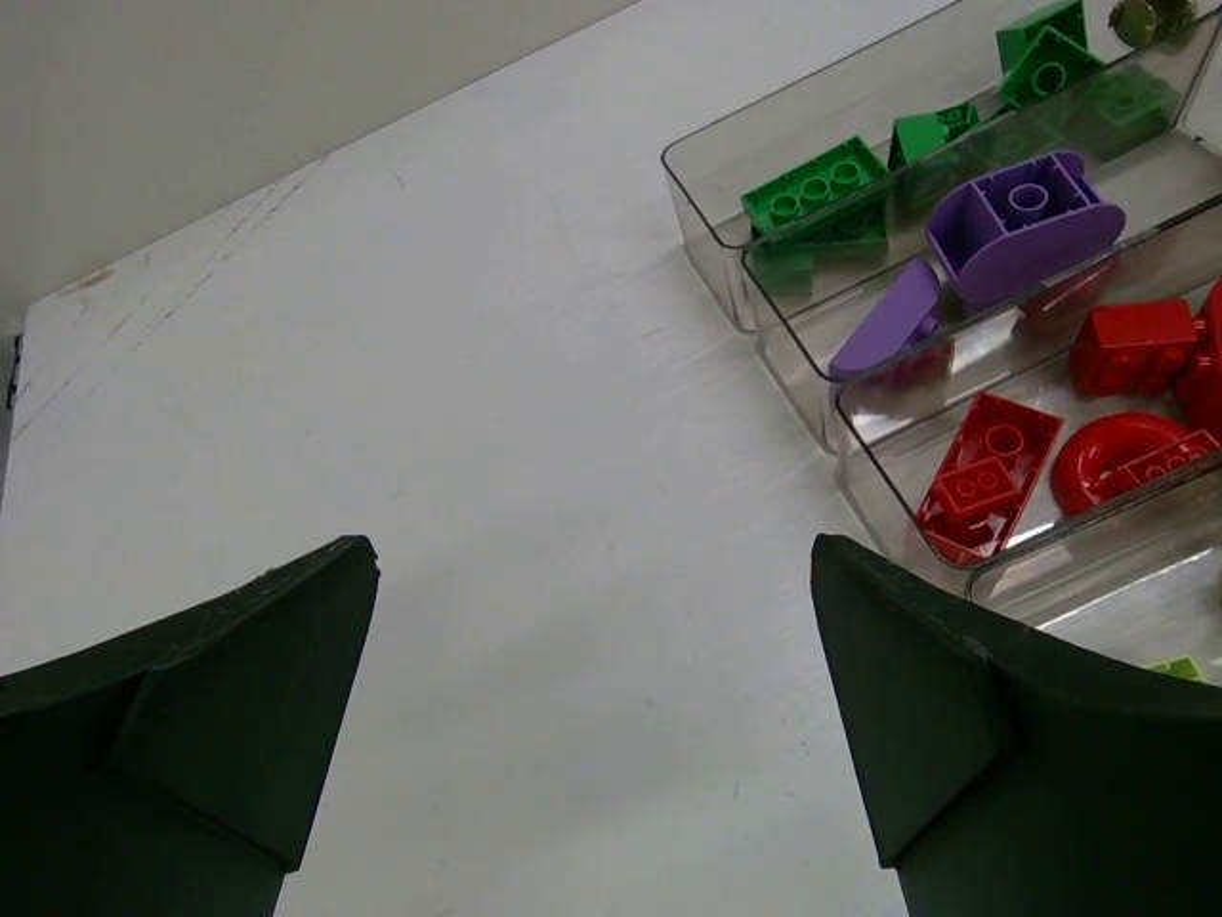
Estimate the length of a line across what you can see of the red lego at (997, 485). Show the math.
Actual size ≈ 3.2 cm
Endpoints: (944, 459), (1026, 500)
Size in pixels = √((1026 - 944)² + (500 - 459)²) = 92 px
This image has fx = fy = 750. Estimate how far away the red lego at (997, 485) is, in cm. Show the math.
Depth = focal length · actual size / size in pixels = 750 · 3.2 / 92 = 26.1 cm
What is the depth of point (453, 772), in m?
0.30
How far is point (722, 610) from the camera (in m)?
0.30
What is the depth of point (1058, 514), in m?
0.28
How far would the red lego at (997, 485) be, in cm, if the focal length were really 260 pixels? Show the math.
Depth = focal length · actual size / size in pixels = 260 · 3.2 / 92 = 9.0 cm
